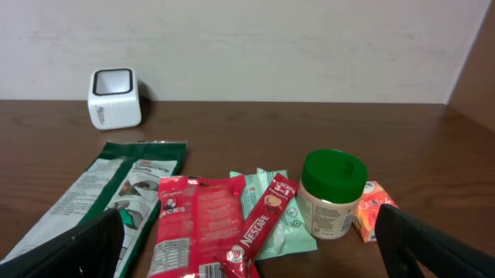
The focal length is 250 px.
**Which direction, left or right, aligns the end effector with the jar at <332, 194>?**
For the jar at <332, 194>, it's right.

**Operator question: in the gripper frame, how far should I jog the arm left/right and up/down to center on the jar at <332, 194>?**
It's 85 mm right and 82 mm down.

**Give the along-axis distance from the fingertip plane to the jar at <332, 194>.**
It's 130 mm.

